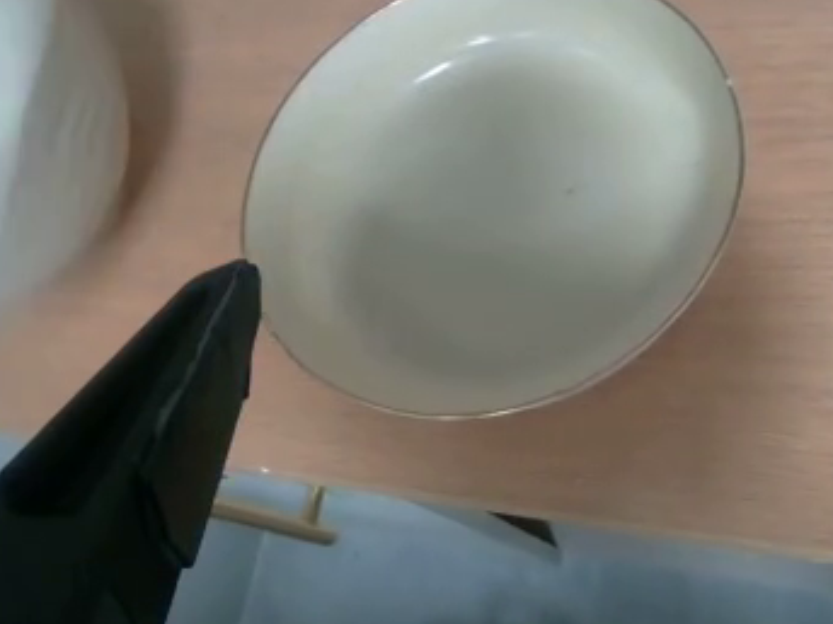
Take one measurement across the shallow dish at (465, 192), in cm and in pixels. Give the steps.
Physical span ≈ 15.4 cm
Opposite edges: (248, 192), (739, 192)
Span in the image = 739 - 248 = 491 px
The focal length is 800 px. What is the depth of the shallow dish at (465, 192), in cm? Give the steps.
Depth = focal length · physical span / span in the image = 800 · 15.4 / 491 = 25.1 cm
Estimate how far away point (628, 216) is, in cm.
24.5
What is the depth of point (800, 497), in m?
0.199
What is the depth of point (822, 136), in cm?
24.0
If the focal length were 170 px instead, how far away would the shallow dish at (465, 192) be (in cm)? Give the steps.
Depth = focal length · physical span / span in the image = 170 · 15.4 / 491 = 5.3 cm
